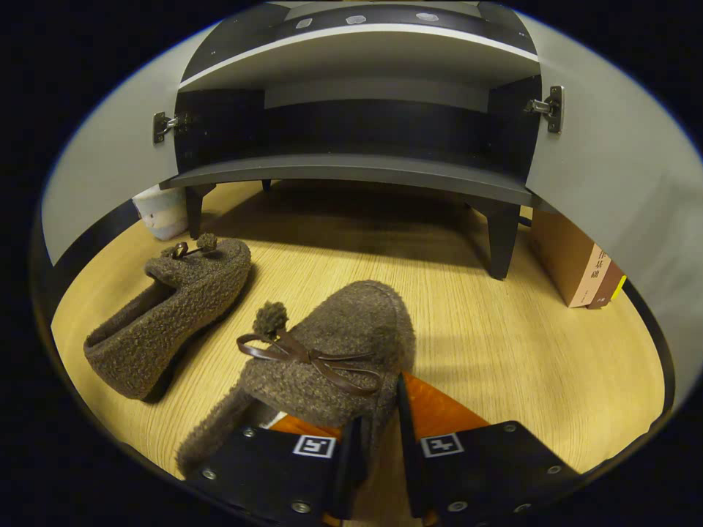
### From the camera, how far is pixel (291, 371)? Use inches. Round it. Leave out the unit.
4

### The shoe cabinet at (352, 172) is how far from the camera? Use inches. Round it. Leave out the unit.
8

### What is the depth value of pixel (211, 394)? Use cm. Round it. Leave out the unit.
14

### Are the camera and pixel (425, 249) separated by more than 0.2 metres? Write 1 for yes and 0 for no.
1

